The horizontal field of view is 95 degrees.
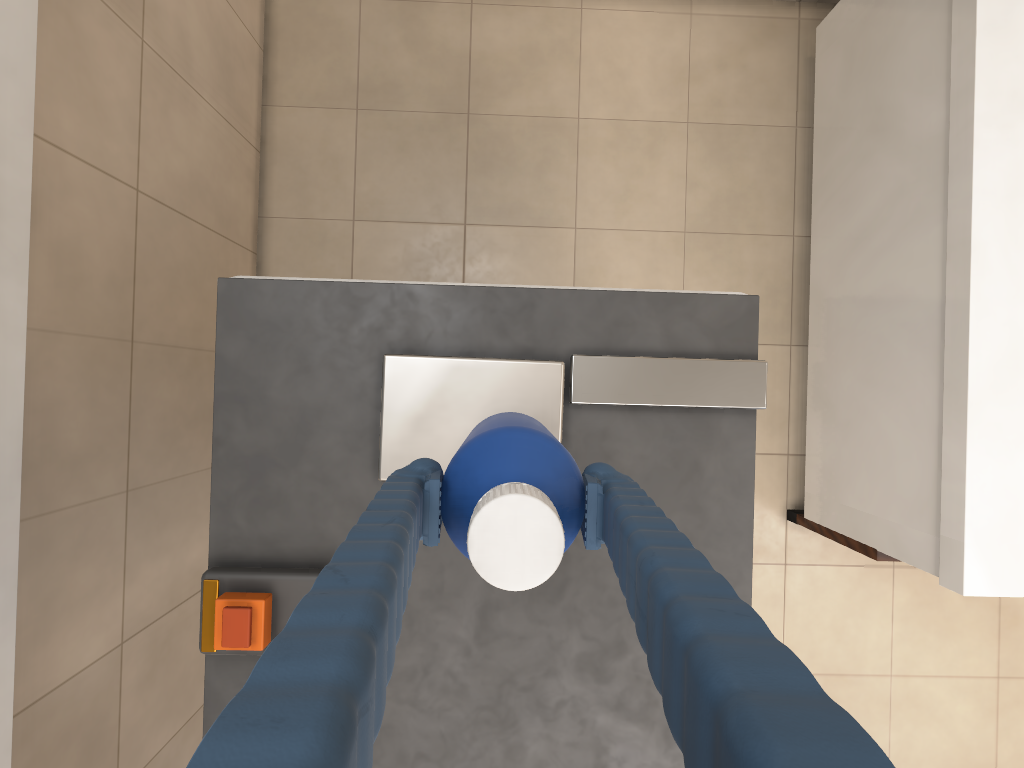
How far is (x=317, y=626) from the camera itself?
0.105m

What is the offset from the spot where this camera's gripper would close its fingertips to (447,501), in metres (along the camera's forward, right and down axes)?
(-0.036, -0.036, -0.008)

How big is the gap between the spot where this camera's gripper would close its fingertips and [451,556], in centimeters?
26.4

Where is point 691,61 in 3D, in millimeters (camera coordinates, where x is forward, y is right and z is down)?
(1407, 541, -972)

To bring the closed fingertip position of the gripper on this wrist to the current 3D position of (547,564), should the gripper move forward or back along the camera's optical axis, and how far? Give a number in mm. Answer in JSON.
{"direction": "back", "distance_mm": 95}

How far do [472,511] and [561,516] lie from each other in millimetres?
46

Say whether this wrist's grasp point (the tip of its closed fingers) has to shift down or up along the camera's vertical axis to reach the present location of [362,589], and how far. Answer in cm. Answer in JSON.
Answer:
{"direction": "up", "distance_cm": 1.9}

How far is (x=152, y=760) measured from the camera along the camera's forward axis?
1.013 meters

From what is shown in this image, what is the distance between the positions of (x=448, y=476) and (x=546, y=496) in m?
0.070

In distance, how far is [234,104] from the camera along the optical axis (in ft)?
4.081

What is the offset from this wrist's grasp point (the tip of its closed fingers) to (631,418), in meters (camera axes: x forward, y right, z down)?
(0.231, 0.134, -0.034)

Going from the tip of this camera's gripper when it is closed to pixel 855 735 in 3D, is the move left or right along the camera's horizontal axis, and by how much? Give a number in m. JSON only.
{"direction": "right", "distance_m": 0.055}

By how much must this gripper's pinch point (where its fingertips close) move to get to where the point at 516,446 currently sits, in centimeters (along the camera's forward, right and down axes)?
(-4.0, 0.2, -3.9)

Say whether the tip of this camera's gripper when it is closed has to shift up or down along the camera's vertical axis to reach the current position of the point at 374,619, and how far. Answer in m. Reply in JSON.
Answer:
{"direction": "up", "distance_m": 0.018}

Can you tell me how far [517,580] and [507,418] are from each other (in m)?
0.149

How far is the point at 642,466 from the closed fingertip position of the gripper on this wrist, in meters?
0.274

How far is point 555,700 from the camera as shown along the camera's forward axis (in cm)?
52.1

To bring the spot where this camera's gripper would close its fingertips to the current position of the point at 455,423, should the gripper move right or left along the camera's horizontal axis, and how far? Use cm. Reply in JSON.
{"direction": "left", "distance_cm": 6.1}

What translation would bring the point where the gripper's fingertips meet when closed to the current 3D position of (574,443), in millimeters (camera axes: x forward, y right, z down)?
(229, 70, -7)

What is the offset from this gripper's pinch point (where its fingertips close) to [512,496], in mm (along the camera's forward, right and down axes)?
(-96, 0, -25)
